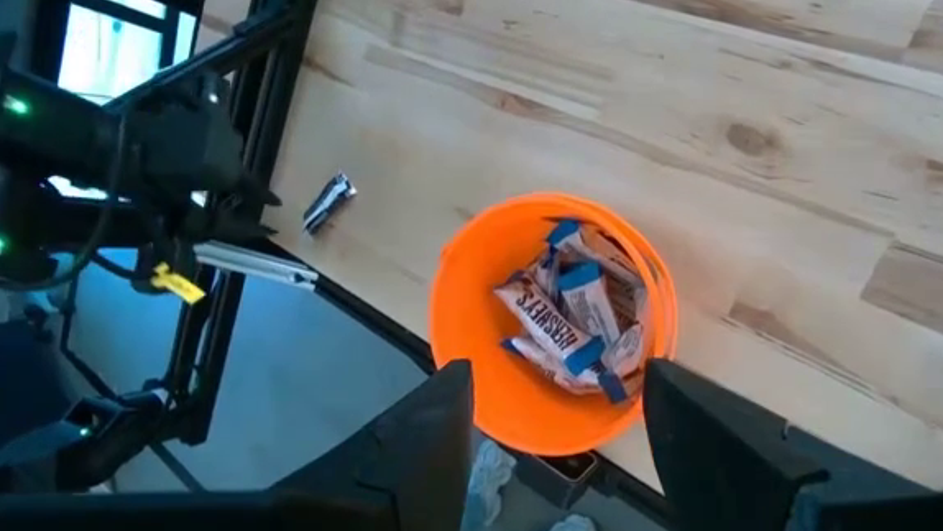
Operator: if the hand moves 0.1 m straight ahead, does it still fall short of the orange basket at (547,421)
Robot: yes
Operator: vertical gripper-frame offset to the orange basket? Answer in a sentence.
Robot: In the gripper's frame, the orange basket sits relative to its pointing line, up or down, at 0.142 m down.
